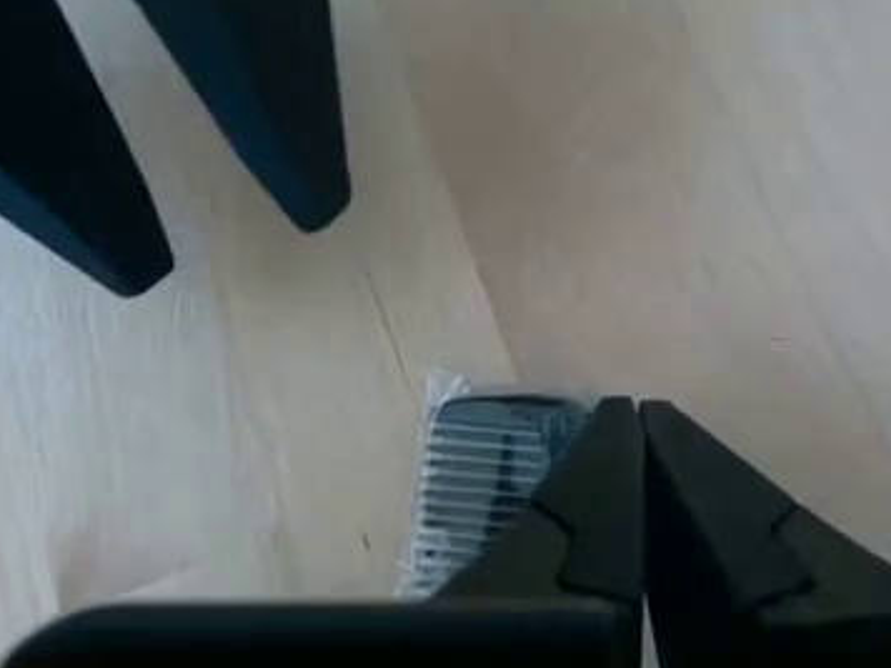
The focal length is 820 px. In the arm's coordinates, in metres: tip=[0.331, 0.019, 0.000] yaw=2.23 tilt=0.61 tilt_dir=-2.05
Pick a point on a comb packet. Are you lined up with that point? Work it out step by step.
Comb packet: pixel (484, 466)
Going straight down, the gripper lands at: (662, 437)
Gap right in the image ~ -0.028 m
Gap up in the image ~ -0.005 m
Image right, in the arm's axes = (cos(yaw), sin(yaw)) = (cos(2.23), sin(2.23)) = (-0.612, 0.790)
Image up, in the arm's axes = (-sin(yaw), cos(yaw)) = (-0.790, -0.612)
Move = gap right * image right + gap up * image up = -0.028 * (-0.612, 0.790) + (-0.005) * (-0.790, -0.612) = (0.021, -0.019) m
Target = tip + move = (0.331, 0.019) + (0.021, -0.019) = (0.352, 0.000) m
Distance to move = sqrt(0.021**2 + (-0.019)**2) = 0.028 m
Lined up (within 0.02 m)? 0.028 >= 0.02, so no
